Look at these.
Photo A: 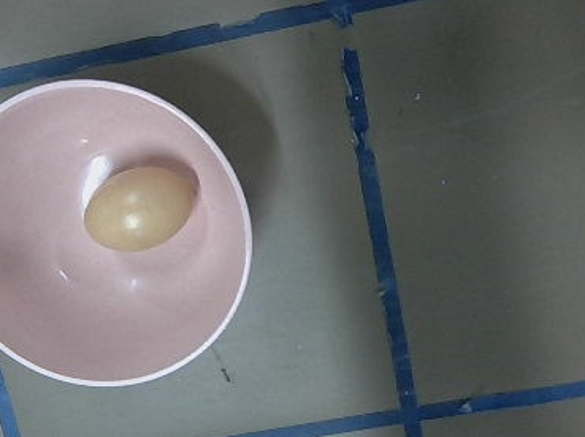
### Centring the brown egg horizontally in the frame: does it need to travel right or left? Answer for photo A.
right

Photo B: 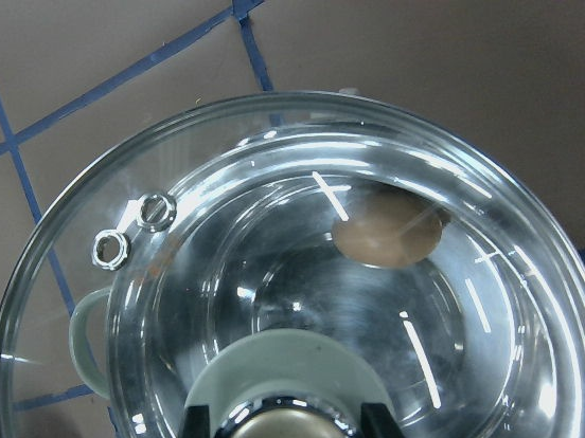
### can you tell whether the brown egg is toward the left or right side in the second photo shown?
right

